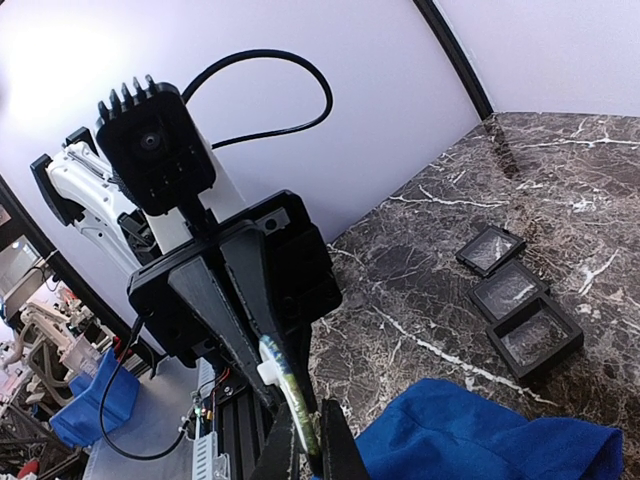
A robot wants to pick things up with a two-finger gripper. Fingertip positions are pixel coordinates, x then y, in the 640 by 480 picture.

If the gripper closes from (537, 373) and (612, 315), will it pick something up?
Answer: No

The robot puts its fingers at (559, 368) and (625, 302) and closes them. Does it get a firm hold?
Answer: No

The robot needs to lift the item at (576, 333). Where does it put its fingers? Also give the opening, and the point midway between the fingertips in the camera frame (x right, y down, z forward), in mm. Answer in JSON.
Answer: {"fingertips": [[494, 367], [570, 312]], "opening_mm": 90, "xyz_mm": [202, 90, 255]}

